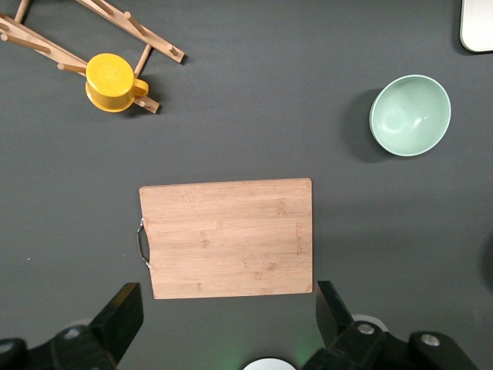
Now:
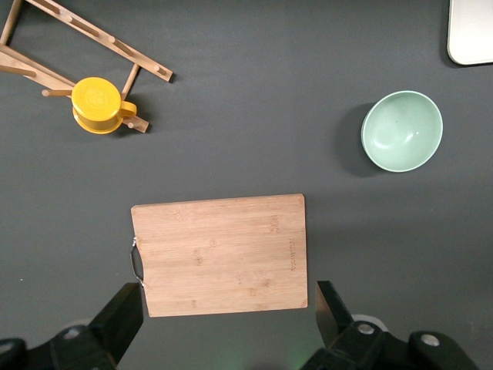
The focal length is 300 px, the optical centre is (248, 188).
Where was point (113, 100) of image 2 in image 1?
[126, 77]
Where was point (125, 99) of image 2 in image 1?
[137, 77]
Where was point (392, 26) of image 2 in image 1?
[402, 12]
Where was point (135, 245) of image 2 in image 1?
[142, 226]
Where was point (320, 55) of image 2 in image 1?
[330, 40]
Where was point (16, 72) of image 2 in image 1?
[31, 47]
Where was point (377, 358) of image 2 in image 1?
on the gripper
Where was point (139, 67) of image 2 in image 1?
[151, 48]
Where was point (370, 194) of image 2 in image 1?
[376, 180]
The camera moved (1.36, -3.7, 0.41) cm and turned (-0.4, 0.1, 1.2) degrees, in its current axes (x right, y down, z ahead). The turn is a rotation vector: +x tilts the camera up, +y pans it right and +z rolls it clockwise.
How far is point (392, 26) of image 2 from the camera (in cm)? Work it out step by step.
Same point in image 1: (402, 12)
Lens distortion: small
Corrected for the turn = (402, 12) rotated by (0.4, -0.1, -1.2) degrees = (398, 6)
Disparity in y = 6 - 26 = -20 px
Pixels from centre = 6 - 188 = -182 px
Depth = (focal length × move down - pixels from centre × move ahead) / disparity = (300 × (-3.7) - (-182) × 0.41) / (-20) = (-1110 - (-74.62)) / (-20) = -1035.38 / (-20) = 51.8 cm
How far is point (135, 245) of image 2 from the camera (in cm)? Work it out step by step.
Same point in image 1: (142, 226)
Lens distortion: small
Corrected for the turn = (142, 226) rotated by (0.4, -0.1, -1.2) degrees = (142, 226)
Disparity in y = 226 - 245 = -19 px
Pixels from centre = 226 - 188 = 38 px
Depth = (focal length × move down - pixels from centre × move ahead) / disparity = (300 × (-3.7) - 38 × 0.41) / (-19) = (-1110 - 15.58) / (-19) = -1125.58 / (-19) = 59.2 cm
